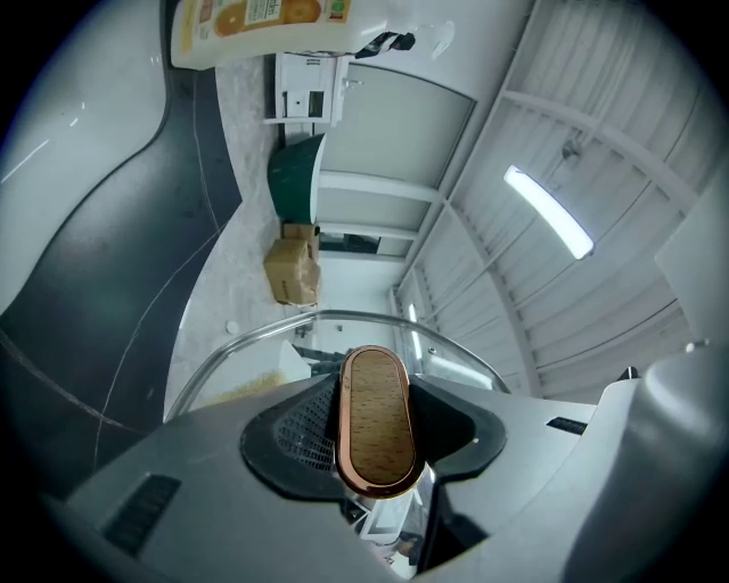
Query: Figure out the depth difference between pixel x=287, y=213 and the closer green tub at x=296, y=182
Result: approximately 1.3 feet
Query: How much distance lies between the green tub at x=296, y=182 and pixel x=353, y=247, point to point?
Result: approximately 7.4 feet
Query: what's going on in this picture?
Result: a fisheye view, turned on its side, shows a gripper holding an oval wood-look object with a copper-coloured rim beside a dark veined surface in a white room.
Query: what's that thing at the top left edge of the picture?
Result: a bottle with oranges on its label
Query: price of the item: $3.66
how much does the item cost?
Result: $3.66
